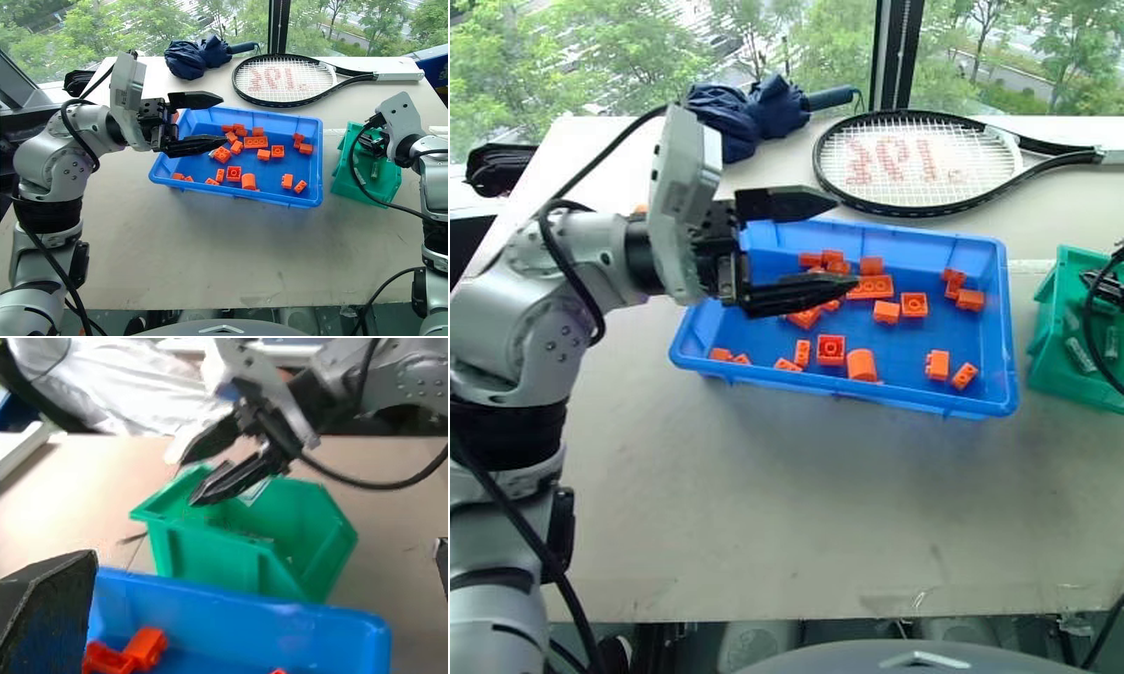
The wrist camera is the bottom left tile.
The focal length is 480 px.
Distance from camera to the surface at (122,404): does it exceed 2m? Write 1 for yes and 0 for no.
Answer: 0
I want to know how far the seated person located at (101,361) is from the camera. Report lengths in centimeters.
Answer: I'd say 110.8cm.
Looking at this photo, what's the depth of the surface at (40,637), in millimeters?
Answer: The surface at (40,637) sits about 72mm away.
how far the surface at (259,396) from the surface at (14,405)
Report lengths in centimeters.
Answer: My estimate is 94.2cm.
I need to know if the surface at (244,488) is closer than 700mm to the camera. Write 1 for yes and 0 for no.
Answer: 1
